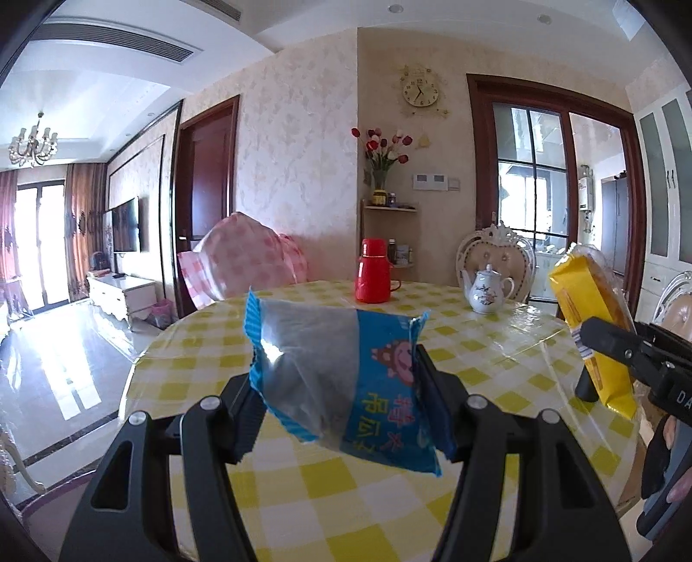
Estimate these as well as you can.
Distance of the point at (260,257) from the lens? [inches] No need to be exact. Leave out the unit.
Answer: 57
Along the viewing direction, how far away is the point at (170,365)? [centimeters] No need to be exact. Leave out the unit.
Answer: 47
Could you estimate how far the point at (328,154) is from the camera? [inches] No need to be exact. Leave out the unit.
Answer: 60
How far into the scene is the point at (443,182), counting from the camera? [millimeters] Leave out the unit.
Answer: 1624
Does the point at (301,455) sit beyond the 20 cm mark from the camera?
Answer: Yes
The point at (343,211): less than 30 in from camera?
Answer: No
